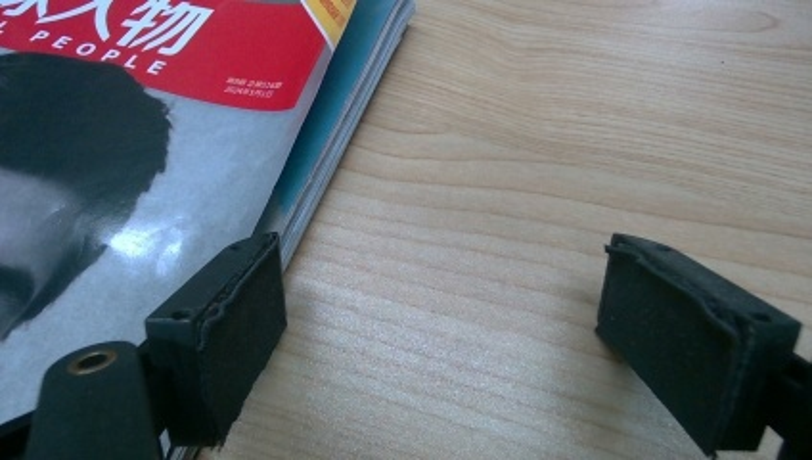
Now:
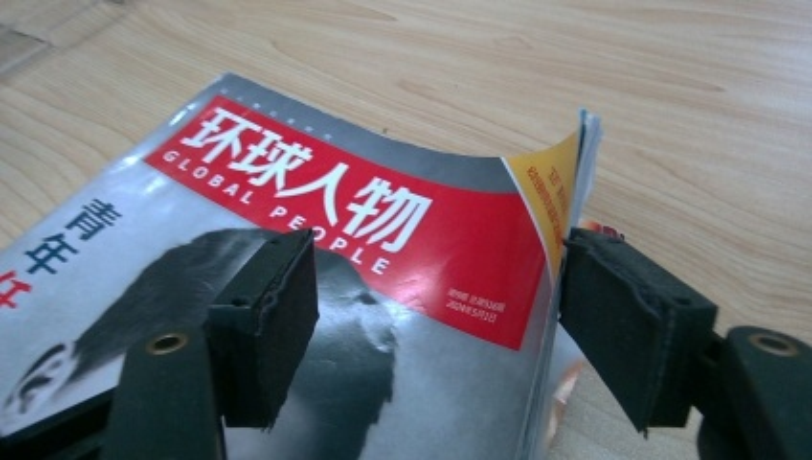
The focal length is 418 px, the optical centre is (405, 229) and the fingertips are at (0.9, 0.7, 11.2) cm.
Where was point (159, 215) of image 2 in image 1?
out of view
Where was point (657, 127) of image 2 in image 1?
out of view
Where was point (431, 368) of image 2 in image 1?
[207, 140]
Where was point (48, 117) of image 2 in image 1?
out of view
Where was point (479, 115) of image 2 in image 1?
out of view
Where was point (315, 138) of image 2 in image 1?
out of view
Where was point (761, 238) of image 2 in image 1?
[523, 10]
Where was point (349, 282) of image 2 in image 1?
[121, 87]
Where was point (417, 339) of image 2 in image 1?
[193, 120]
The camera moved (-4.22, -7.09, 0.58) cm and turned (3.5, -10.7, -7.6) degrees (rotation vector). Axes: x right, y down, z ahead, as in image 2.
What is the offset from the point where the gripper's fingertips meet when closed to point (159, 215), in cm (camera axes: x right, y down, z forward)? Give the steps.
In image 1: out of view, so can't triangulate
Depth by eye ~ 17.9 cm
Right of the camera = (x - centre x) * depth / focal length = (159 - 405) * 17.9 / 418 = -10.5 cm
Down from the camera = (y - centre y) * depth / focal length = (215 - 229) * 17.9 / 418 = -0.6 cm
From the fingertips = (right, down, depth) - fingertips = (-10.5, -0.6, 17.9) - (0.9, 0.7, 11.2) = (-11.4, -1.3, 6.7) cm
Between the fingers? no
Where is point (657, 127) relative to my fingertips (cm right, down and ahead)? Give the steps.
In image 1: out of view, so can't triangulate
Depth by eye ~ 18.3 cm
Right of the camera ~ 11.2 cm
Down from the camera ~ -4.5 cm
From the fingertips = (right, down, depth) - fingertips = (11.2, -4.5, 18.3) - (0.9, 0.7, 11.2) = (10.3, -5.2, 7.1) cm
Between the fingers? no
